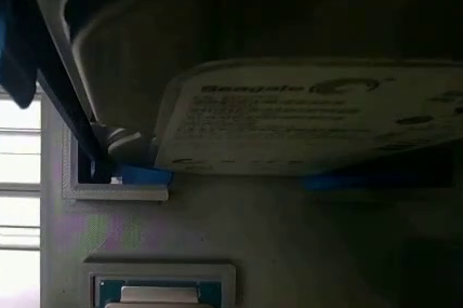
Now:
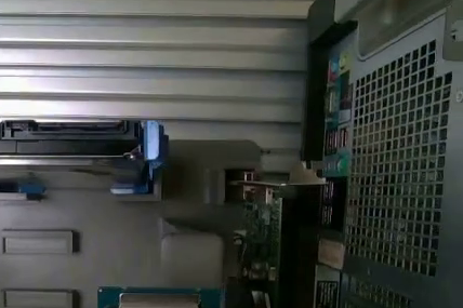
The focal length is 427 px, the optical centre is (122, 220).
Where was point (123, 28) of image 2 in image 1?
out of view
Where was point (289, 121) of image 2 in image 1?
out of view
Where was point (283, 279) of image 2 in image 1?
out of view
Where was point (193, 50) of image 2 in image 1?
out of view
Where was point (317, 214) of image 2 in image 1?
out of view
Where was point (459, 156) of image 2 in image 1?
out of view
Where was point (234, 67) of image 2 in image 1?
out of view
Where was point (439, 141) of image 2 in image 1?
out of view
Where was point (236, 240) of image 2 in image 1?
out of view
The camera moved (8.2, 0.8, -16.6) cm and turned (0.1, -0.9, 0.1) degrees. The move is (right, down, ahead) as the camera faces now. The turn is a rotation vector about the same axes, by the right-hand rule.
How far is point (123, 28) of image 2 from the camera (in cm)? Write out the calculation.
Match in image 1: out of view, so can't triangulate
Depth ≈ 33.0 cm
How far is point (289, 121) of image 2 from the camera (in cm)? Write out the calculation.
Match in image 1: out of view, so can't triangulate
Depth ≈ 32.8 cm
